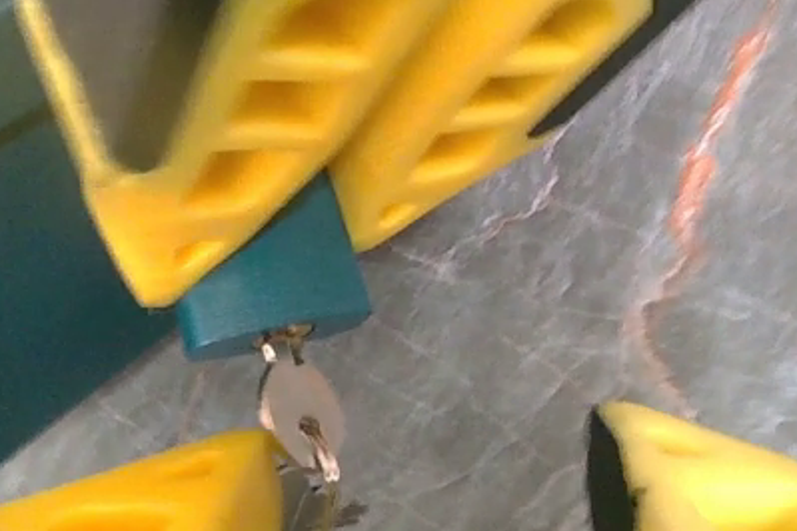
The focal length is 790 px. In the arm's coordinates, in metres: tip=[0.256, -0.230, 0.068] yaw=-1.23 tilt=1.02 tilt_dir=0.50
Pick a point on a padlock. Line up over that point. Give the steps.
Padlock: pixel (270, 290)
Going straight down, the gripper lands at: (520, 511)
Offset right in the picture ~ -0.018 m
Offset up in the picture ~ 0.018 m
Picture right, in the arm's axes = (cos(yaw), sin(yaw)) = (cos(-1.23), sin(-1.23)) = (0.334, -0.942)
Picture up, in the arm's axes = (-sin(yaw), cos(yaw)) = (0.942, 0.334)
Move = offset right * picture right + offset up * picture up = -0.018 * (0.334, -0.942) + 0.018 * (0.942, 0.334) = (0.011, 0.023) m
Goal = tip + move = (0.256, -0.230) + (0.011, 0.023) = (0.267, -0.207) m
Length of the move = sqrt(0.011**2 + 0.023**2) = 0.025 m
Lined up before moving (within 0.02 m)? 0.025 >= 0.02, so no
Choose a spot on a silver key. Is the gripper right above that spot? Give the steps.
Silver key: pixel (290, 402)
Going straight down, the gripper lands at: (520, 511)
Offset right in the picture ~ -0.018 m
Offset up in the picture ~ 0.006 m
Picture right, in the arm's axes = (cos(yaw), sin(yaw)) = (cos(-1.23), sin(-1.23)) = (0.334, -0.942)
Picture up, in the arm's axes = (-sin(yaw), cos(yaw)) = (0.942, 0.334)
Move = offset right * picture right + offset up * picture up = -0.018 * (0.334, -0.942) + 0.006 * (0.942, 0.334) = (0.000, 0.019) m
Goal = tip + move = (0.256, -0.230) + (0.000, 0.019) = (0.256, -0.211) m
Length of the move = sqrt(0.000**2 + 0.019**2) = 0.019 m
Lined up (within 0.02 m)? 0.019 < 0.02, so yes
